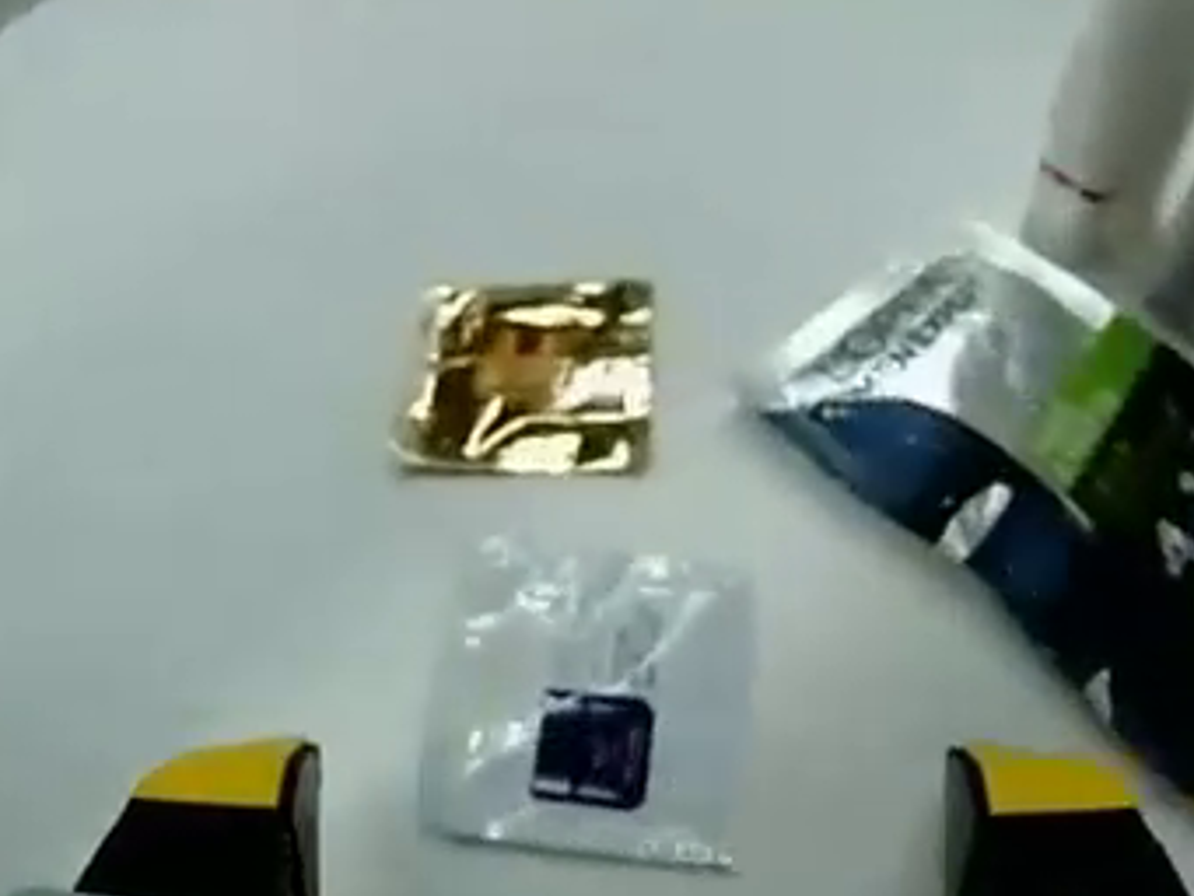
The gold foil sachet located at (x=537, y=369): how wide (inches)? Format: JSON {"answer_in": 2.4}
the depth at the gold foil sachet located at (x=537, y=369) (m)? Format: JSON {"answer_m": 0.192}
